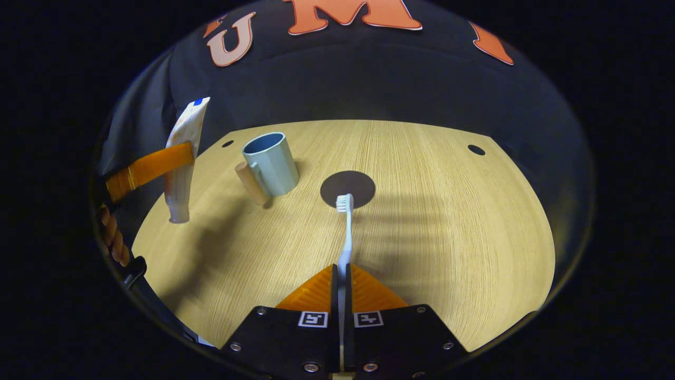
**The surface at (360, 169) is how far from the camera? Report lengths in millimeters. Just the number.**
302

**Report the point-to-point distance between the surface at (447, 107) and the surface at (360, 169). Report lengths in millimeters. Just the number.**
358

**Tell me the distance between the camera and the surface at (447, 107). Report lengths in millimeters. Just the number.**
345

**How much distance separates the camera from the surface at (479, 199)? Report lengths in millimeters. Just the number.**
216

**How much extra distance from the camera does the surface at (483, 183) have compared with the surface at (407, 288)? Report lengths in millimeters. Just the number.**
95

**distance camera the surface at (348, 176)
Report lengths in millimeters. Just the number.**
289

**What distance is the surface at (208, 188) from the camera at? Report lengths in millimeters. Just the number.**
318

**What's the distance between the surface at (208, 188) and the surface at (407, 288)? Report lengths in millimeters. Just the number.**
448

